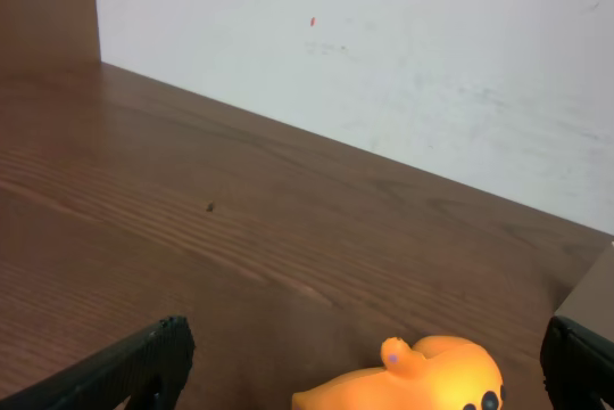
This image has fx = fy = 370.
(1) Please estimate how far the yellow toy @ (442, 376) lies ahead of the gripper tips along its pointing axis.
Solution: Roughly 3.0 inches
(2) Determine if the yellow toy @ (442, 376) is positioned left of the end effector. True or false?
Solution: False
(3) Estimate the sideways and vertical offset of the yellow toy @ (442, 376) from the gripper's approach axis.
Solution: Right by 1.9 inches / down by 4.3 inches
